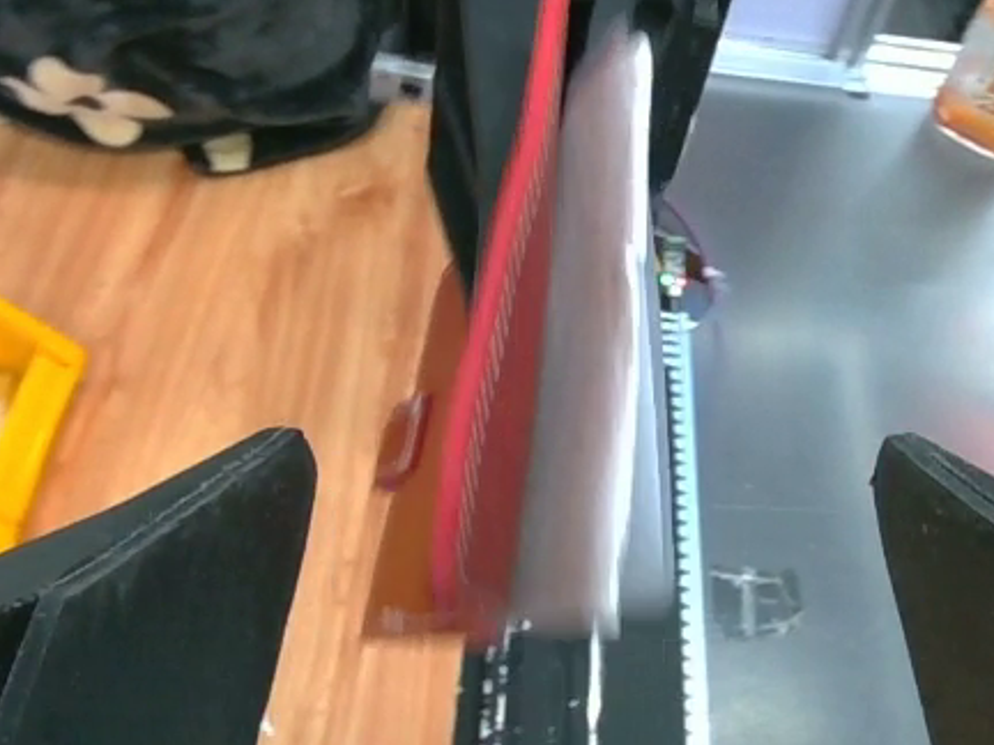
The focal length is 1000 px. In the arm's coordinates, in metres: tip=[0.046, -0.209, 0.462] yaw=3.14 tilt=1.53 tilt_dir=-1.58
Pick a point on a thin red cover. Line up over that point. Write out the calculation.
Thin red cover: at (486, 435)
Going straight down, the gripper lands at: (583, 441)
Offset right in the picture ≈ -0.014 m
Offset up in the picture ≈ -0.010 m
Picture right, in the arm's axes = (cos(yaw), sin(yaw)) = (cos(3.14), sin(3.14)) = (-1.000, 0.002)
Picture up, in the arm's axes = (-sin(yaw), cos(yaw)) = (-0.002, -1.000)
Move = offset right * picture right + offset up * picture up = -0.014 * (-1.000, 0.002) + (-0.010) * (-0.002, -1.000) = (0.014, 0.010) m
Goal = tip + move = (0.046, -0.209) + (0.014, 0.010) = (0.060, -0.199) m
Length of the move = sqrt(0.014^2 + 0.010^2) = 0.017 m
Lined up before the move (within 0.02 m)? 0.017 < 0.02, so yes
